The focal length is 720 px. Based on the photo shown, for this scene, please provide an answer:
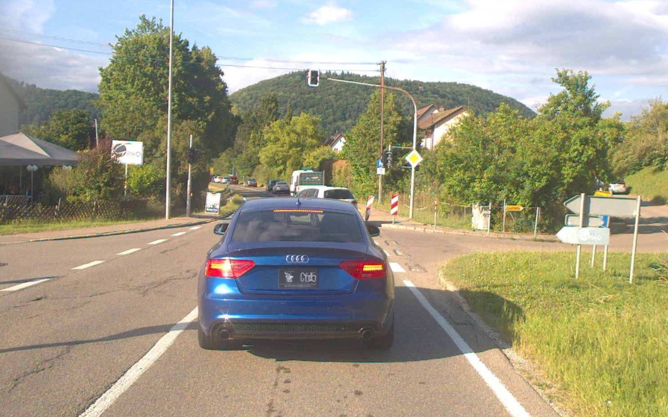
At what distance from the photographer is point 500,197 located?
1139 inches

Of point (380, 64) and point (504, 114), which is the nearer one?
point (504, 114)

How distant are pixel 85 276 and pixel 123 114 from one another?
46.4m

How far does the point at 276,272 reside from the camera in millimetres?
6112

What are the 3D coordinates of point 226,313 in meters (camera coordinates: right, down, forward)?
(-0.88, 0.82, 5.98)

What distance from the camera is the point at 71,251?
59.2ft

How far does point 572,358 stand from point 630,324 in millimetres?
1436

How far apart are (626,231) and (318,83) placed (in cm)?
1494

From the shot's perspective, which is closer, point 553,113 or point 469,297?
point 469,297

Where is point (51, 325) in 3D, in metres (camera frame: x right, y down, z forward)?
(-3.12, 1.23, 8.13)

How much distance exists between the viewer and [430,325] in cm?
815

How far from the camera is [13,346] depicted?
22.7 ft

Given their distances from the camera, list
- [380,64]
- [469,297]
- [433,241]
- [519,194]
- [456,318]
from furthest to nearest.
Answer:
[380,64]
[519,194]
[433,241]
[469,297]
[456,318]

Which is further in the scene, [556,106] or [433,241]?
[556,106]

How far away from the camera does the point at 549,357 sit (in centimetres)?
639

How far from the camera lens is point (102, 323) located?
8.17 meters

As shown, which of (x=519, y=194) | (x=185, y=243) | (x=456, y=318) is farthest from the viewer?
(x=519, y=194)

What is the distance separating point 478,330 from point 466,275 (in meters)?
3.91

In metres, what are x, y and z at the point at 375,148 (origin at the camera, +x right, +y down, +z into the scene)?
(3.13, -4.30, 54.20)

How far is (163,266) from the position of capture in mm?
14240

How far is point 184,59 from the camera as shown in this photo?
73057 mm

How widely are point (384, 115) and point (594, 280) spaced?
42502 millimetres

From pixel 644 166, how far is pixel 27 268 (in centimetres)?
6620
